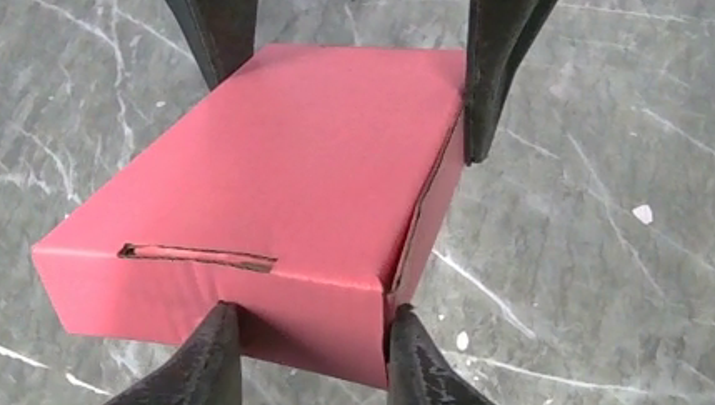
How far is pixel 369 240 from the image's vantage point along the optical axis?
14.9 cm

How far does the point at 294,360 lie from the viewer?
0.492 feet

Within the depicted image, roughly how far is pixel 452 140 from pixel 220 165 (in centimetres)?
5.9

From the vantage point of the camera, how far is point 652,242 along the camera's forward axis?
1.113ft

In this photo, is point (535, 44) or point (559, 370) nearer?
point (559, 370)

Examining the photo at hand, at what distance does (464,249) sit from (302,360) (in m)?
0.22

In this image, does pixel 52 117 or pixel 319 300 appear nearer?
pixel 319 300

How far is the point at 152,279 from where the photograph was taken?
5.87 inches

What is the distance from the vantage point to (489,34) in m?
0.18

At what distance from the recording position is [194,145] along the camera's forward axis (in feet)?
0.62

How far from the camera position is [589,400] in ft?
1.03

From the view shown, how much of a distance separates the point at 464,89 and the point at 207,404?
13.6 centimetres

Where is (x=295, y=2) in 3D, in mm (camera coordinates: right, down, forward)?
(-38, -121, 445)

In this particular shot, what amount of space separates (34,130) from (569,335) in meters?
0.33

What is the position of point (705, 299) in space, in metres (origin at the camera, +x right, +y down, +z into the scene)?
(0.158, 0.044, 0.323)

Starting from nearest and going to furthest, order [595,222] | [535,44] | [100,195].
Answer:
[100,195], [595,222], [535,44]

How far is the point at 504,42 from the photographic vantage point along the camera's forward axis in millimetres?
180

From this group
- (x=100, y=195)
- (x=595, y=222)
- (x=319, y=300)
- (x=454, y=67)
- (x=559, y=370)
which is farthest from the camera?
(x=595, y=222)

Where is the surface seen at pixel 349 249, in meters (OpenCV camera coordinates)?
(-0.002, 0.010, 0.147)

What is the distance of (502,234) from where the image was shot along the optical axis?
1.163 feet

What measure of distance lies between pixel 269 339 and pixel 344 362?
0.02 m

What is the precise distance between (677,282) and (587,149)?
80mm

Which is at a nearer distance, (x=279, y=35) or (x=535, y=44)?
(x=535, y=44)
